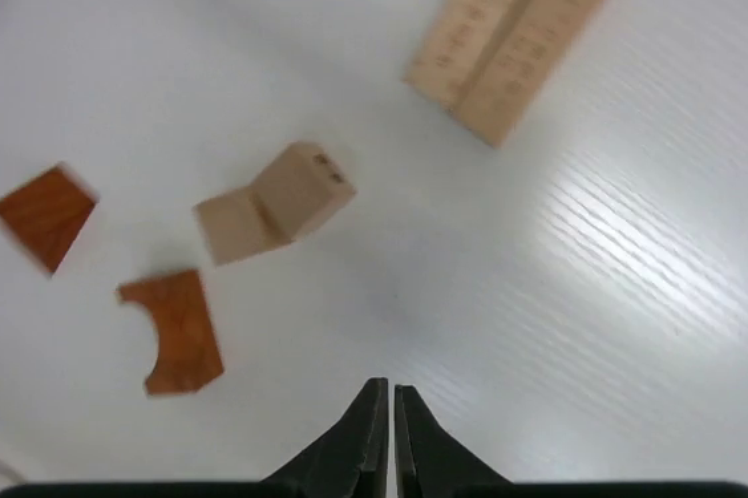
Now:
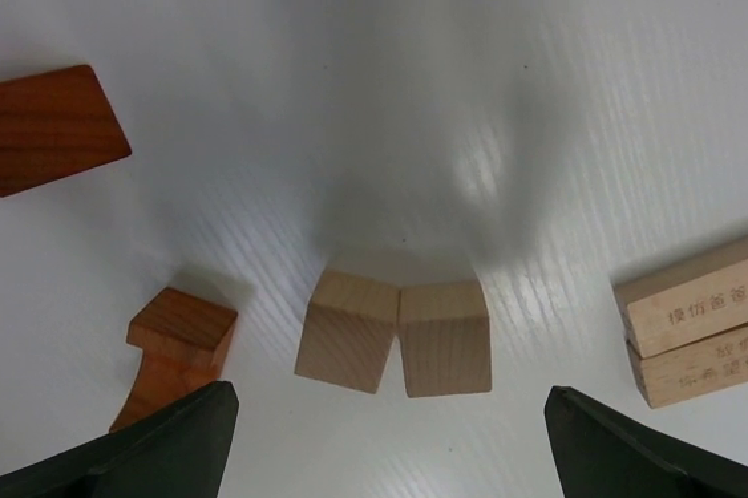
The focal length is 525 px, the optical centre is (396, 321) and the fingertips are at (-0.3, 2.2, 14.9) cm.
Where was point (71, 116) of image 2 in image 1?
[51, 196]
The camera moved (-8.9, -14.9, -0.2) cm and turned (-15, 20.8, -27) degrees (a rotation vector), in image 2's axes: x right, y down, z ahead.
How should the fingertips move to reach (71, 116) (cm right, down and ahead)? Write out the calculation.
Match in image 1: (51, 196)
Lens distortion: small
Corrected for the turn = (51, 196) rotated by (15, -20.8, 27) degrees = (-220, -365)
Parallax in y = -365 - 116 = -481 px
Pixels from centre = -365 - 321 = -686 px
Depth = (focal length * move down - pixels from centre * move ahead) / parallax = (525 * (-14.9) - (-686) * (-0.2)) / (-481) = (-7822.5 - 137.2) / (-481) = -7959.7 / (-481) = 16.5 cm
Right of the camera ≈ -10.4 cm
Down from the camera ≈ -6.6 cm
From the fingertips = (right, down, depth) - fingertips = (-10.4, -6.6, 16.5) - (-0.3, 2.2, 14.9) = (-10.1, -8.8, 1.6) cm
Is that point where the fingertips would close? no
